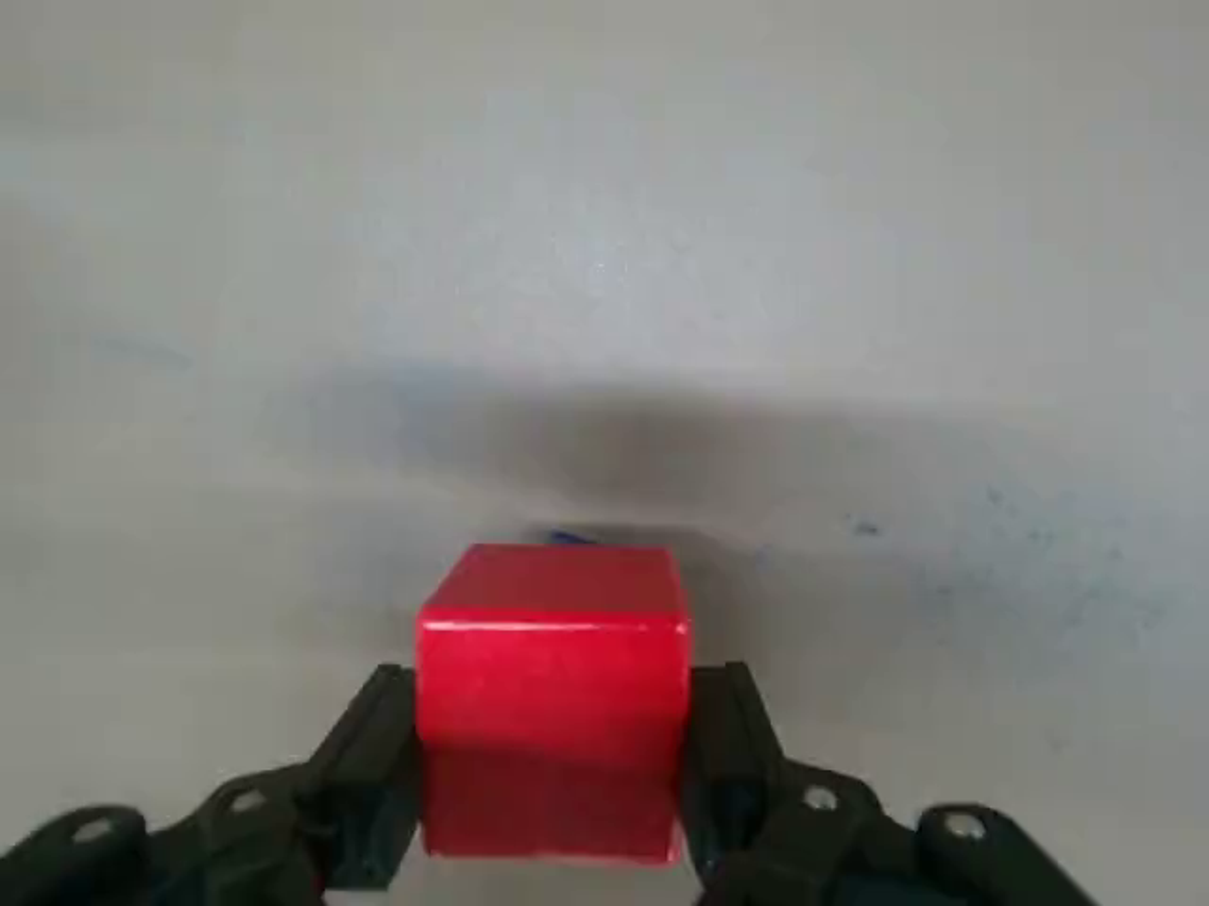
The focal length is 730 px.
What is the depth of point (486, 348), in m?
0.223
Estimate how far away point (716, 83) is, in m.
0.210
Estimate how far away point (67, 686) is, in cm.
24.5
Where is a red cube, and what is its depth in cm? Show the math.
Pixel: (552, 695)
Edge pixels: (415, 697), (688, 706)
Span in the image = √((688 - 415)² + (706 - 697)²) = 273 px
Real span ≈ 4.6 cm
Depth = focal length × real span / span in the image = 730 × 4.6 / 273 = 12.3 cm
